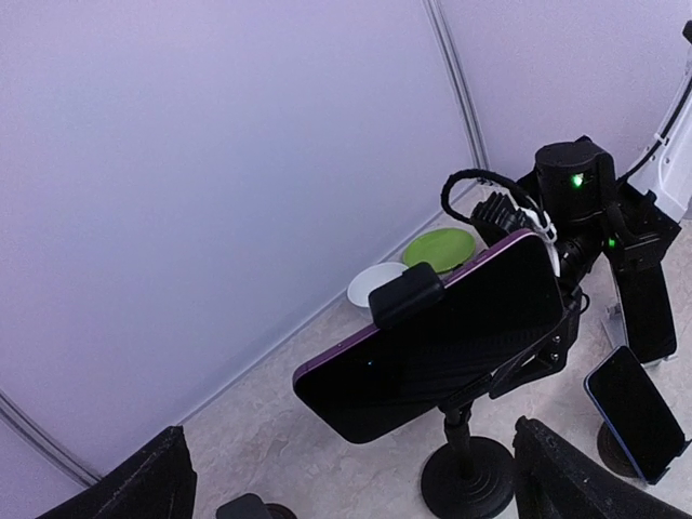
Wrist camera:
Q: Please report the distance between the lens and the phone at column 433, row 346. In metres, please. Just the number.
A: 0.183
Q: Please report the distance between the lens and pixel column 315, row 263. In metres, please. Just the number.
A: 0.762
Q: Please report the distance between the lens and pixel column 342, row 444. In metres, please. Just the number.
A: 0.484
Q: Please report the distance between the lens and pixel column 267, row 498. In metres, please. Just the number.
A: 0.444
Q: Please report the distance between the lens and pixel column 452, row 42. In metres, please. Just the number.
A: 0.822
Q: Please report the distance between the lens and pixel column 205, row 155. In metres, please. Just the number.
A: 0.586
